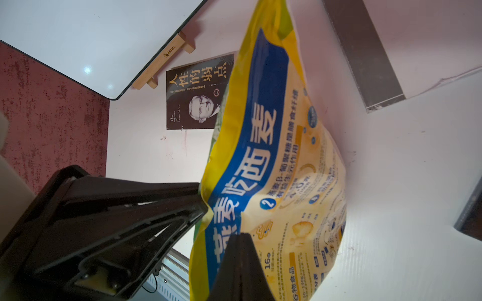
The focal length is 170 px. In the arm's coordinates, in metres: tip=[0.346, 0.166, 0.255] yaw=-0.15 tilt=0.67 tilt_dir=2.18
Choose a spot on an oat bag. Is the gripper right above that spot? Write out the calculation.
Oat bag: at (272, 189)
Going straight down, the gripper lands at: (303, 178)
Gap right in the image ≈ 0.011 m (as if seen from straight overhead; perspective puts the point's pixel left of the landing spot)
Gap up in the image ≈ 0.024 m (as if seen from straight overhead; perspective puts the point's pixel below the landing spot)
Image right, in the arm's axes = (cos(yaw), sin(yaw)) = (cos(-0.15), sin(-0.15)) = (0.989, -0.149)
Image up, in the arm's axes = (-sin(yaw), cos(yaw)) = (0.149, 0.989)
Move = gap right × image right + gap up × image up = 0.011 × (0.989, -0.149) + 0.024 × (0.149, 0.989) = (0.014, 0.022) m
Goal = tip + move = (0.346, 0.166) + (0.014, 0.022) = (0.360, 0.188) m
Distance to move = √(0.014² + 0.022²) = 0.026 m
Lined up (within 0.02 m)? 0.026 ≥ 0.02, so no
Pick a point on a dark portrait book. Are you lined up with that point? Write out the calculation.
Dark portrait book: at (196, 83)
Going straight down, the gripper lands at: (303, 178)
Gap right in the image ≈ -0.237 m
Gap up in the image ≈ 0.195 m
Image right, in the arm's axes = (cos(yaw), sin(yaw)) = (cos(-0.15), sin(-0.15)) = (0.989, -0.149)
Image up, in the arm's axes = (-sin(yaw), cos(yaw)) = (0.149, 0.989)
Move = gap right × image right + gap up × image up = -0.237 × (0.989, -0.149) + 0.195 × (0.149, 0.989) = (-0.205, 0.228) m
Goal = tip + move = (0.346, 0.166) + (-0.205, 0.228) = (0.141, 0.394) m
Distance to move = √((-0.205)² + 0.228²) = 0.307 m
Lined up (within 0.02 m)? 0.307 ≥ 0.02, so no
